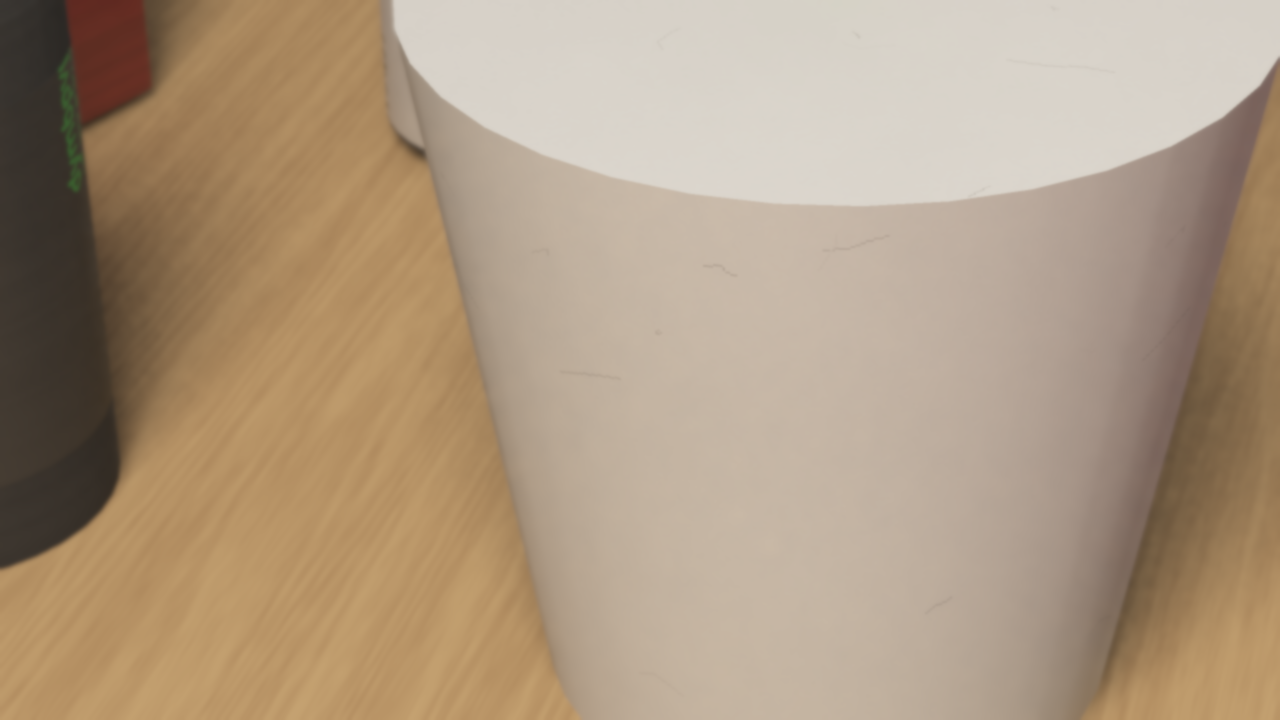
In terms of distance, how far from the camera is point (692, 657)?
1.463 feet

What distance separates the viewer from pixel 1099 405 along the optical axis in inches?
16.69

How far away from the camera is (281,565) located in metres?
0.513

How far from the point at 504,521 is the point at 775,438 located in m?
0.116

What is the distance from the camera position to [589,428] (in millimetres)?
428

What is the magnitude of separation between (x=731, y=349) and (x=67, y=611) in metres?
0.144

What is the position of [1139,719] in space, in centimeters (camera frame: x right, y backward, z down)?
(7.2, -47.6, 5.2)

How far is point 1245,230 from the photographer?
597mm

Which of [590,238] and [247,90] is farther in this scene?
[247,90]

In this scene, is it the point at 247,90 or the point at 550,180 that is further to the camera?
the point at 247,90

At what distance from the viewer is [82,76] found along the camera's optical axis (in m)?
0.631

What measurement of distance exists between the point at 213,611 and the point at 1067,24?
16.4 centimetres

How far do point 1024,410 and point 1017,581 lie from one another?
0.032m

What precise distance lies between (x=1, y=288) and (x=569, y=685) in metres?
0.104

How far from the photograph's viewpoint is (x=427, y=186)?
61.6cm

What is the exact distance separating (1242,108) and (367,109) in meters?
0.266

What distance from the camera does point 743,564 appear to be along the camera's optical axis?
16.94 inches

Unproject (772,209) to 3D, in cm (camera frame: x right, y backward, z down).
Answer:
(1.6, -39.0, -1.8)

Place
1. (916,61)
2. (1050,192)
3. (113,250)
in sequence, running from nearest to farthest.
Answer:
(1050,192)
(916,61)
(113,250)

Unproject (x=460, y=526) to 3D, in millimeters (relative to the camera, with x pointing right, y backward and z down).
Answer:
(-28, -521, 26)

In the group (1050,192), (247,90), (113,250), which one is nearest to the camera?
(1050,192)

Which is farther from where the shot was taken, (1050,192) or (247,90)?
(247,90)

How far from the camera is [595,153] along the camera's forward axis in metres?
0.400
